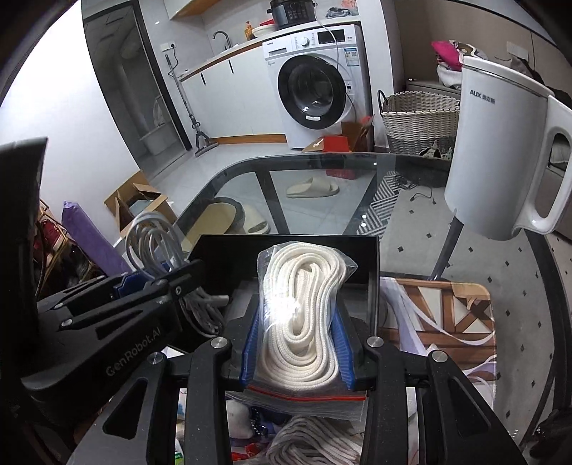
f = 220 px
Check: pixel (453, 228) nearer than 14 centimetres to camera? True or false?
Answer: False.
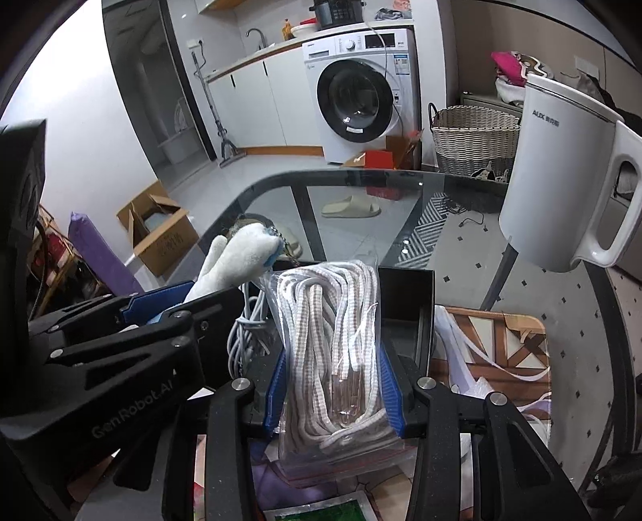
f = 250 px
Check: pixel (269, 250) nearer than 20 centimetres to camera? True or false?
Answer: True.
